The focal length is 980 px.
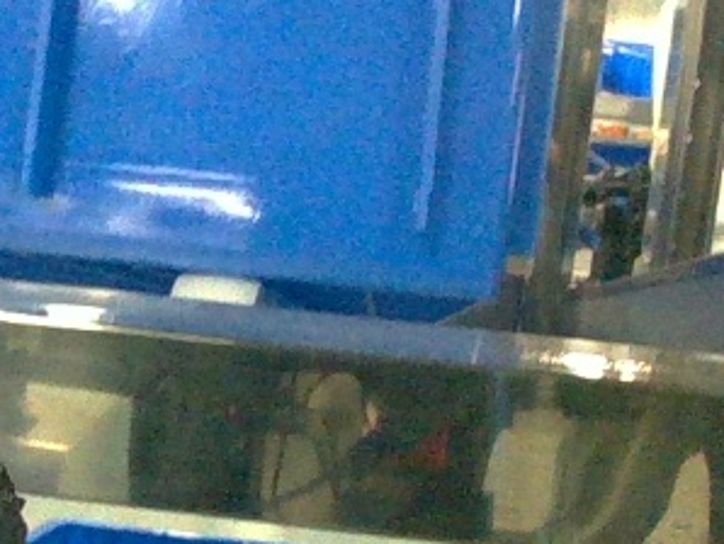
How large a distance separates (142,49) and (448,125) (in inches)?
3.06

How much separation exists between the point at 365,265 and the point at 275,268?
0.022 m

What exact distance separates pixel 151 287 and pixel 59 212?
29 mm

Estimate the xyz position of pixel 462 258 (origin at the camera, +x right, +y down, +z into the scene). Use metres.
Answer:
(0.024, -0.003, 0.233)

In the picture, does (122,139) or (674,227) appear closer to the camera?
(122,139)

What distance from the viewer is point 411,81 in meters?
0.238

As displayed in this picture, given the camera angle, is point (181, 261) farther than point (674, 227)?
No

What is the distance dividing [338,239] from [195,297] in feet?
0.122

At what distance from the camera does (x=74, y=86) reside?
0.788 feet

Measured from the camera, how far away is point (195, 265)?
9.28 inches

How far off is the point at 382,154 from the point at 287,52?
3.4 cm

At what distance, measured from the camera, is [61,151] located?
0.239 meters

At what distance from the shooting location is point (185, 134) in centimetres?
23.8

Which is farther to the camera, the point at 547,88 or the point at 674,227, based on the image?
the point at 674,227

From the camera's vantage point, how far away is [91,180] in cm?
23.8

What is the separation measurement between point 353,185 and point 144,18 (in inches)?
2.63

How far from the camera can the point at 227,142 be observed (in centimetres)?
23.8

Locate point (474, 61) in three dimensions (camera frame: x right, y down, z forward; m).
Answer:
(0.027, -0.051, 0.238)

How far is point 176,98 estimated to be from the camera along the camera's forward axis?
239 mm

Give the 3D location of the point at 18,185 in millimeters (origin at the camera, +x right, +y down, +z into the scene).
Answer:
(-85, -21, 239)

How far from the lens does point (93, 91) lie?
0.787 feet
